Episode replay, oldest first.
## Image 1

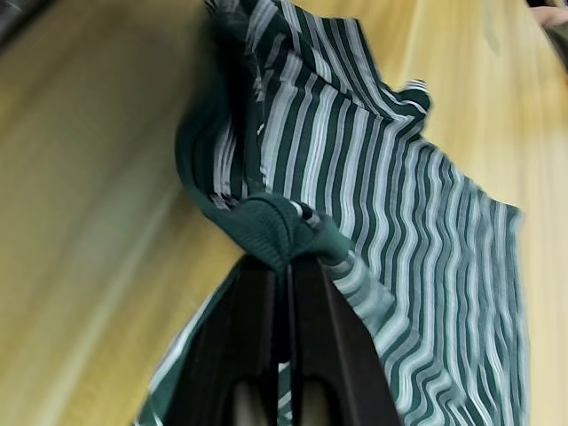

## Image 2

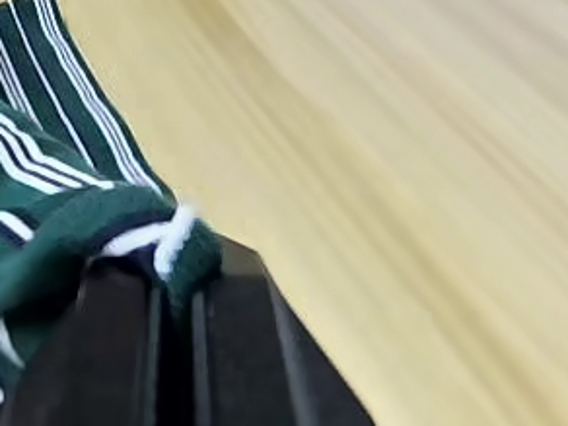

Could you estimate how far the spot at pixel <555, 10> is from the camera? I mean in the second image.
~22.6 inches

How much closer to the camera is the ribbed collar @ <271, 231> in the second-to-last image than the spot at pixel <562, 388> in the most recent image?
7.3 inches

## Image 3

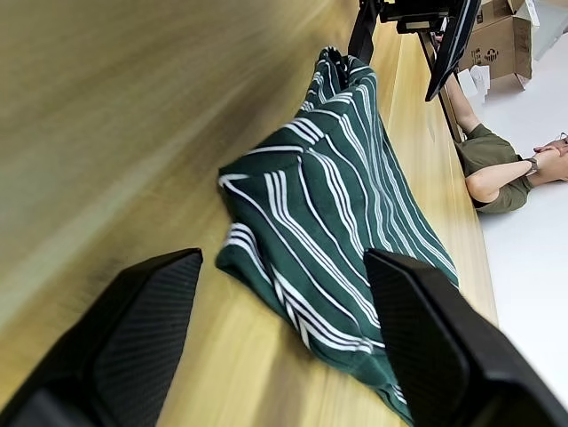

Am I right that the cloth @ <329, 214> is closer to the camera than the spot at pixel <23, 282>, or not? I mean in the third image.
No

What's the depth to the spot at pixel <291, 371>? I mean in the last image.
~4.9 inches

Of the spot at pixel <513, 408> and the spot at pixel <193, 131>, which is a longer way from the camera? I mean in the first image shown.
The spot at pixel <513, 408>

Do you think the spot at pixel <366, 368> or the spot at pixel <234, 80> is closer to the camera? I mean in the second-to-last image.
The spot at pixel <366, 368>

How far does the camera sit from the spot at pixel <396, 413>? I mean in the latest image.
~7.2 inches

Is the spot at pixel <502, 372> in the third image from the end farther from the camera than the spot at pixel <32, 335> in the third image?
Yes

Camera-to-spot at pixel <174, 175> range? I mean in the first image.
~6.1 inches

